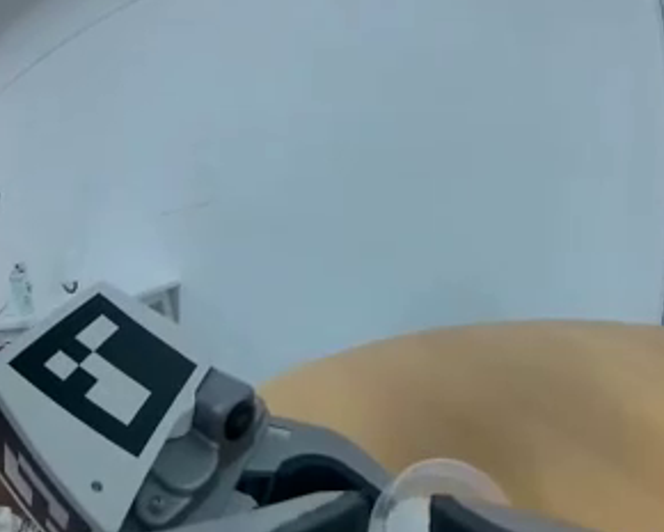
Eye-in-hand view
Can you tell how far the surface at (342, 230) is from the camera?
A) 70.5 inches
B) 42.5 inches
B
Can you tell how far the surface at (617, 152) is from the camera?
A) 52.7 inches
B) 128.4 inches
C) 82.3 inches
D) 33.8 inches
D
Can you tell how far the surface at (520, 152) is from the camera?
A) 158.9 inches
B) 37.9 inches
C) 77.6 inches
B
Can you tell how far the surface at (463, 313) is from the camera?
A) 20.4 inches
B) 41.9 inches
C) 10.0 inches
B
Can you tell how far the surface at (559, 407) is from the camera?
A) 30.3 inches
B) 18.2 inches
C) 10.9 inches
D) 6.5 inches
C
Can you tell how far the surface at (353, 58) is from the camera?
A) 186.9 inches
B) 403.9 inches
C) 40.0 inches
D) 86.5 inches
C
